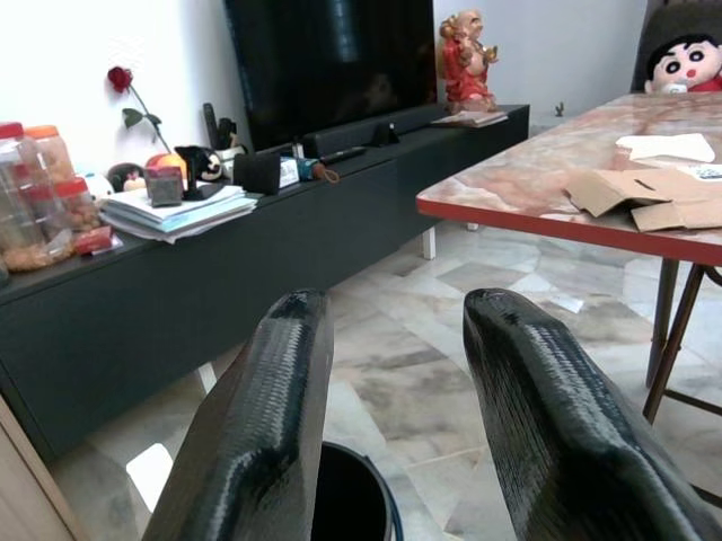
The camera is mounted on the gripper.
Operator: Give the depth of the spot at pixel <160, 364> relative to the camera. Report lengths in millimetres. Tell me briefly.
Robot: Roughly 1003 millimeters.
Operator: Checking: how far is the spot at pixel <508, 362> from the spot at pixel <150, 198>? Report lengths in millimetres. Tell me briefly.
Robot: Just about 1026 millimeters.
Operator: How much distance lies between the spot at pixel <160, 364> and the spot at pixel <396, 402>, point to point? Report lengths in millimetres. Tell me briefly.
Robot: About 597 millimeters.
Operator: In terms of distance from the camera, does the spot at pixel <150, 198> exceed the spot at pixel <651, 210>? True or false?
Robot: true
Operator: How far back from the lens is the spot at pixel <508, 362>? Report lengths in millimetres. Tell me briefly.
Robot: Around 72 millimeters.
